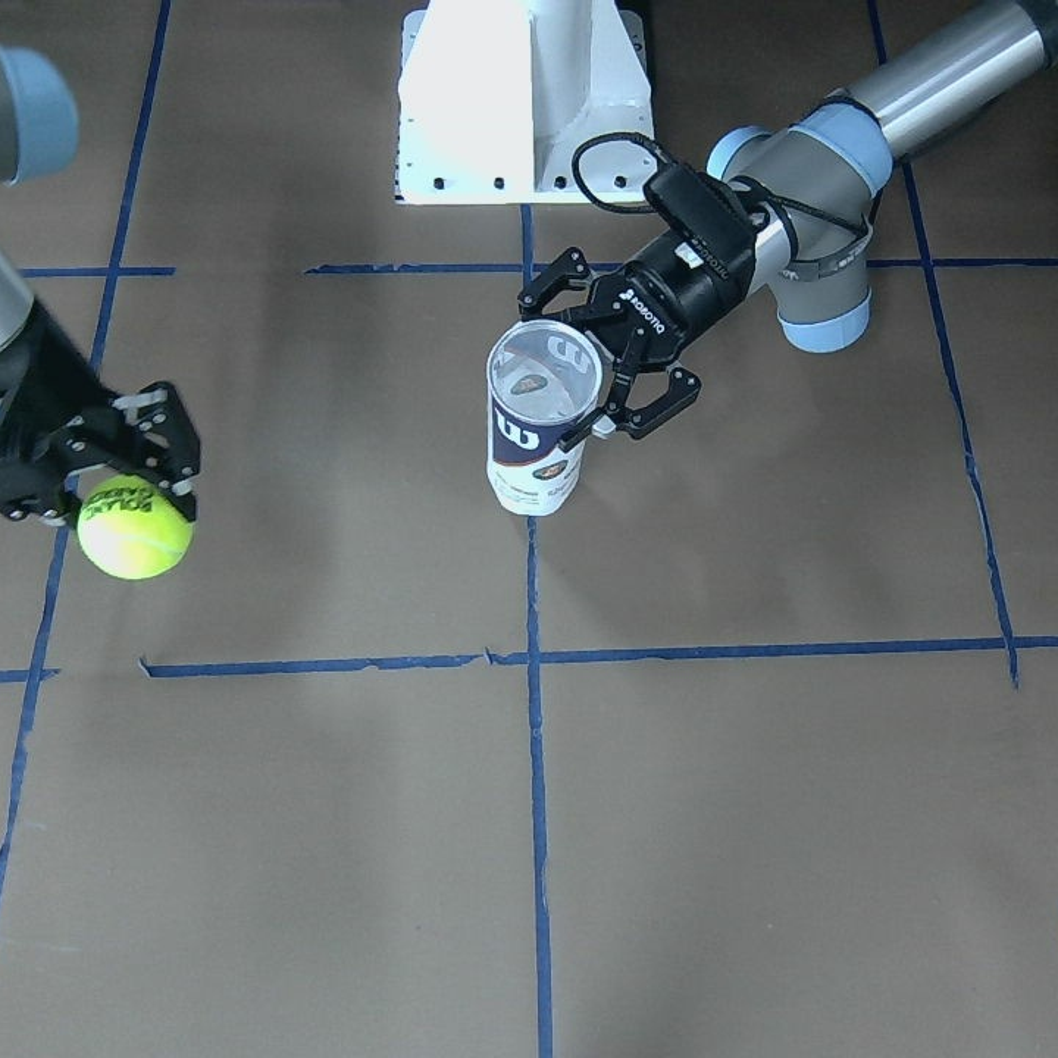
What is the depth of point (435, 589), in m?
0.85
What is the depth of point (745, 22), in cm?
114.6
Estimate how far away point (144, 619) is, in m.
0.84
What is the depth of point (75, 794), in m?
0.78
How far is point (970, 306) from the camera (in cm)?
100.6
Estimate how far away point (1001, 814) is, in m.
0.80
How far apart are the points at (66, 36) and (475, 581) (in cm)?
77.7
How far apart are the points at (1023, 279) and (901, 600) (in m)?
0.38
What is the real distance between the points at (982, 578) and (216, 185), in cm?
82.6
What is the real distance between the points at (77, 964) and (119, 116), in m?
0.82
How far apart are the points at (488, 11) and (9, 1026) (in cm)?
89.5
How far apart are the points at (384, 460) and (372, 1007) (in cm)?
44.2
